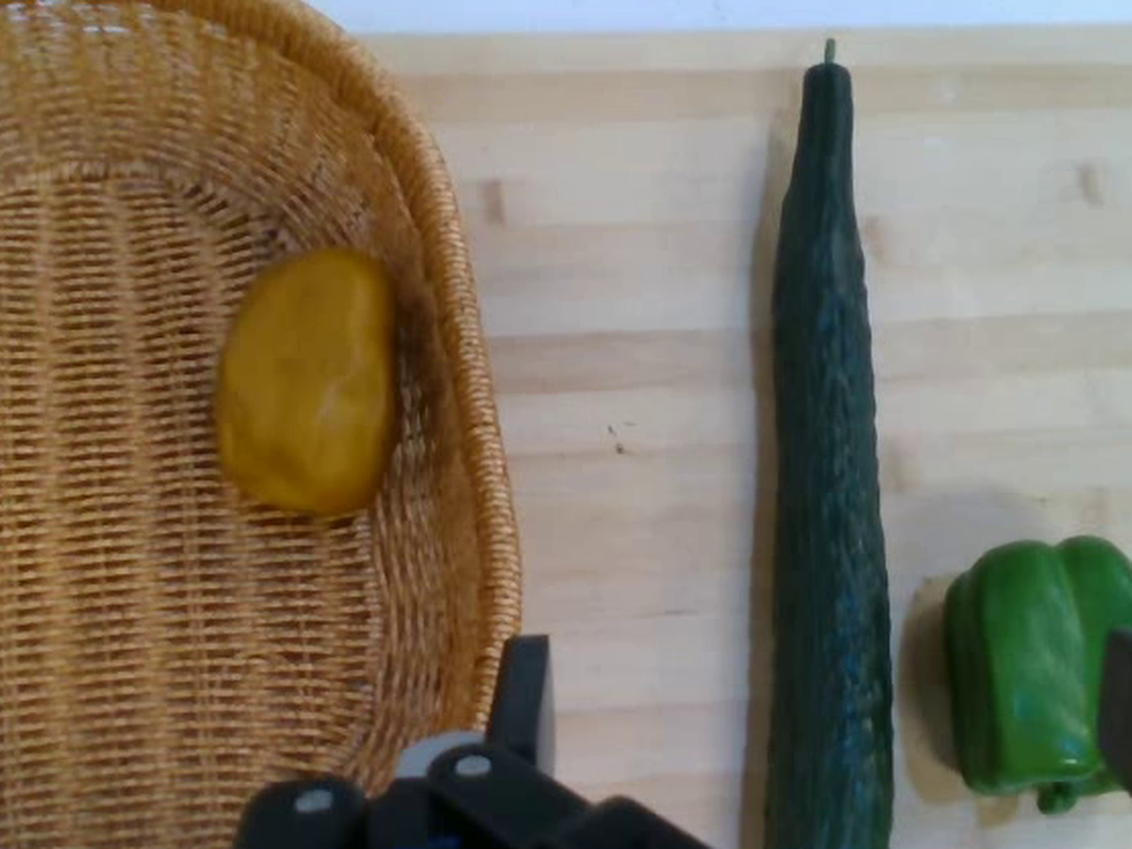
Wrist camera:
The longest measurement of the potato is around 87 millimetres.
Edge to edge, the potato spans 57 millimetres.
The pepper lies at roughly 391 millimetres from the camera.
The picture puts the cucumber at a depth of 430 millimetres.
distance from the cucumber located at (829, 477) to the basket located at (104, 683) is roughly 253 millimetres
